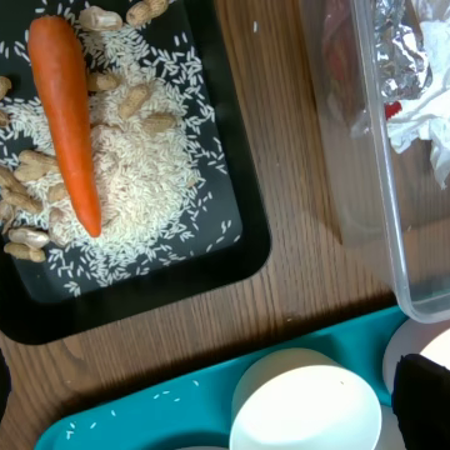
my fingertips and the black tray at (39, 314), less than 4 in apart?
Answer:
no
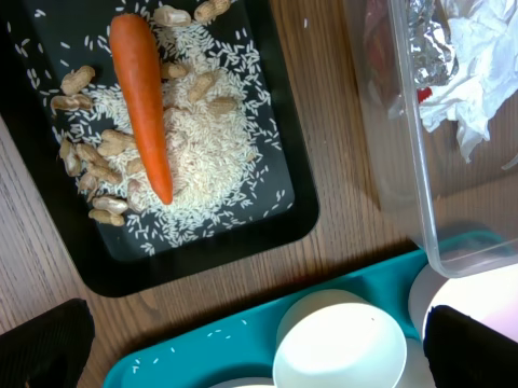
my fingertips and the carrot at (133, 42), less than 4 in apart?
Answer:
no
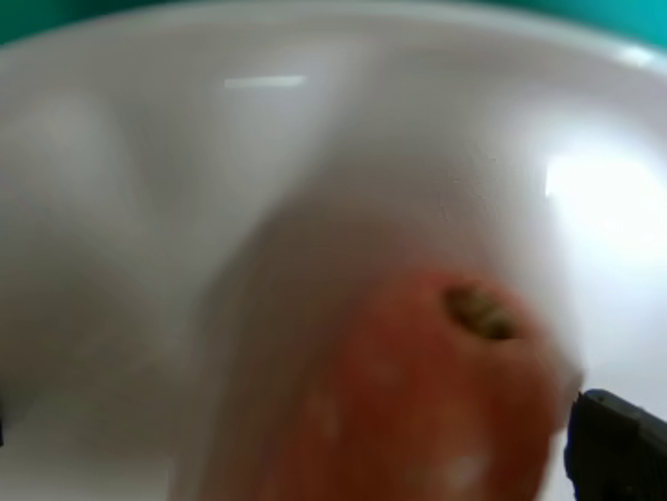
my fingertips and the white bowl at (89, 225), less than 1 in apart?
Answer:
no
